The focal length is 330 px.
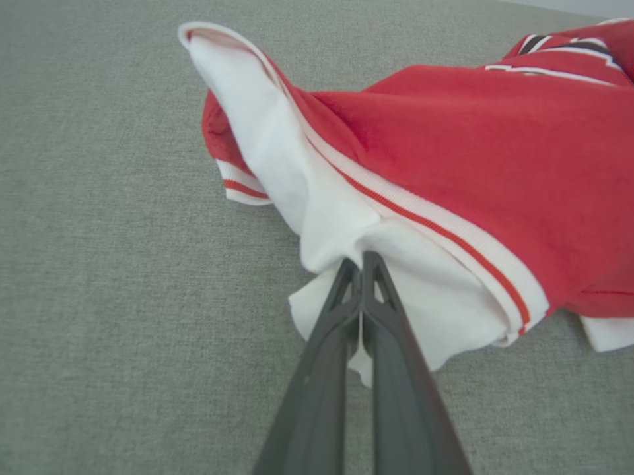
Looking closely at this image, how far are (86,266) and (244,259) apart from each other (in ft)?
0.217

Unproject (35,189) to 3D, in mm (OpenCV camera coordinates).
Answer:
(-135, -23, 166)

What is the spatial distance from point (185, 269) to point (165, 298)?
0.014 metres

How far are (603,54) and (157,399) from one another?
0.220m

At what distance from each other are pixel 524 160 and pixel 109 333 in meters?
0.167

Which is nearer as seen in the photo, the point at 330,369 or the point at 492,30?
the point at 330,369

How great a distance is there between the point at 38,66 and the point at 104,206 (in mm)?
137

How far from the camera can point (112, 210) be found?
0.158 meters

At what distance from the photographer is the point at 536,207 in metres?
0.101

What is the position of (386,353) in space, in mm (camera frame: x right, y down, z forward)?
(14, 24, 67)

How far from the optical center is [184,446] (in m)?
0.122

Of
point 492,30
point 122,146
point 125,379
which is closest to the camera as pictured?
point 125,379

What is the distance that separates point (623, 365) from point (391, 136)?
0.450 ft

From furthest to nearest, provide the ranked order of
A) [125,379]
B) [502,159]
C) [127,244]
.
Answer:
1. [127,244]
2. [125,379]
3. [502,159]

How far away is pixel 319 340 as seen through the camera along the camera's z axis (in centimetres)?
7.0

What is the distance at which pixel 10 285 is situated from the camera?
5.75 inches

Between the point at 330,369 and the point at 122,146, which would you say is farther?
the point at 122,146

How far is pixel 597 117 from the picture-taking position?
0.097m

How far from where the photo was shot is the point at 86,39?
0.751ft

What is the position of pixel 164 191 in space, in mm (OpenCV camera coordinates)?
(-72, -22, 161)

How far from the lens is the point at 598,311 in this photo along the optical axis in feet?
0.371

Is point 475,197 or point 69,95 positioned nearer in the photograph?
point 475,197

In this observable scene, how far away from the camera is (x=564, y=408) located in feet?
0.384
